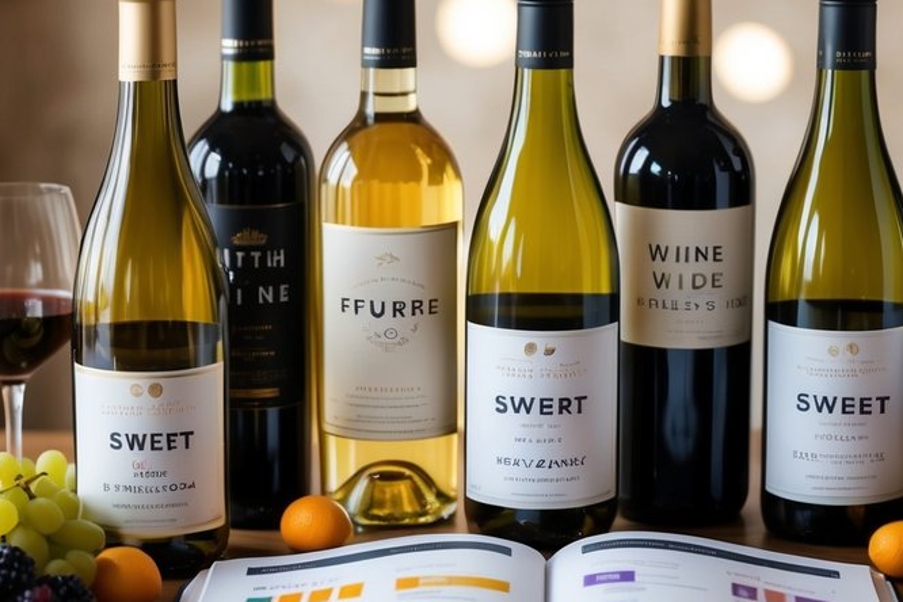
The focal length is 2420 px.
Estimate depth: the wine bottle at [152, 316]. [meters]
1.3 meters
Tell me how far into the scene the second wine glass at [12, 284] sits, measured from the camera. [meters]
1.3 meters
